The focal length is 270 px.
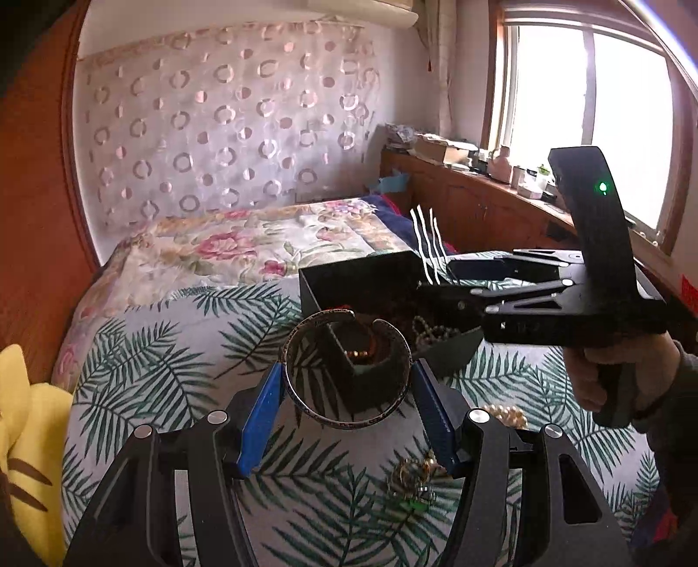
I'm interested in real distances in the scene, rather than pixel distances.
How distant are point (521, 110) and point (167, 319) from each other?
2.238 m

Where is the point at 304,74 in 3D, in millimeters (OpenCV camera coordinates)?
(-320, -1601, 1420)

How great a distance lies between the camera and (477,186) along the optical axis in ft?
4.383

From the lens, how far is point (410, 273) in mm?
285

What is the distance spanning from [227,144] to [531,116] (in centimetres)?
216.4

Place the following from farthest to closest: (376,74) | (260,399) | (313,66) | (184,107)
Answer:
(376,74) > (313,66) > (184,107) > (260,399)

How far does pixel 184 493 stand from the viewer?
123 mm

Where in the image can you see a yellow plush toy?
(22, 436)

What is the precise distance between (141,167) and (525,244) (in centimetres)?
246.8

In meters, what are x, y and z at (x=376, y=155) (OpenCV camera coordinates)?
(0.233, -1.199, 2.049)

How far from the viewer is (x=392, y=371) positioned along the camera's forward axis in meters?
0.174

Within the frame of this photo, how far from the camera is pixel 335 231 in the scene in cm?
113.7

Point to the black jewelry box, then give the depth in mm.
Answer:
(362,279), 273 mm

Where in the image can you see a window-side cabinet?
(480,205)

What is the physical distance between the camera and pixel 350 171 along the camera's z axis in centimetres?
202.1

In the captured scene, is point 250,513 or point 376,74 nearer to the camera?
point 250,513

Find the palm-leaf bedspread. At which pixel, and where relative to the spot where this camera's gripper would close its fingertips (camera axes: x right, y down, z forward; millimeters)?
[174,370], offset (-163, 35, 76)

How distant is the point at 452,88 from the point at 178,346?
2390mm

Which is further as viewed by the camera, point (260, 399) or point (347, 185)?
point (347, 185)

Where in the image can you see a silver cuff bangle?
(344,421)

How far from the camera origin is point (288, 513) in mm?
127

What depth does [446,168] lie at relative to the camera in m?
1.499
